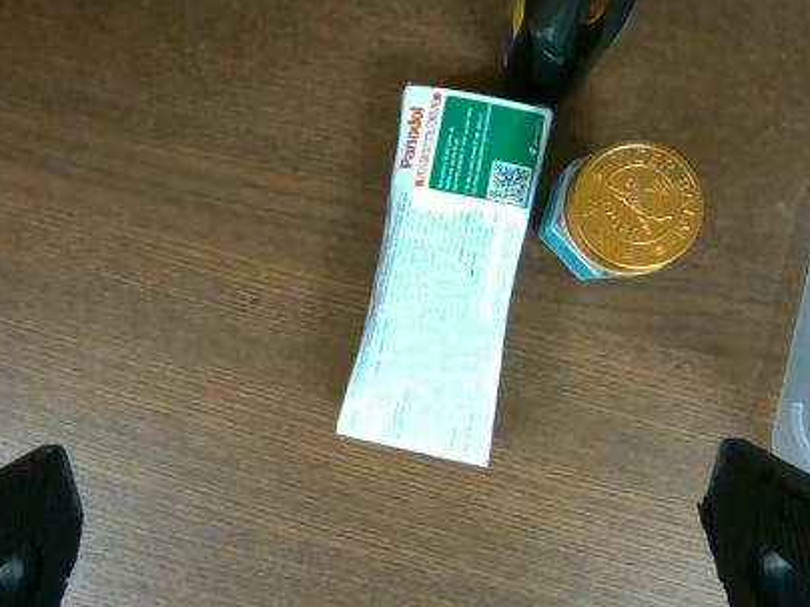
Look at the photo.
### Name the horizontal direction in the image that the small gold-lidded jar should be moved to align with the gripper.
Left

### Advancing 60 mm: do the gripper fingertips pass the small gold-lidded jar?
Nope

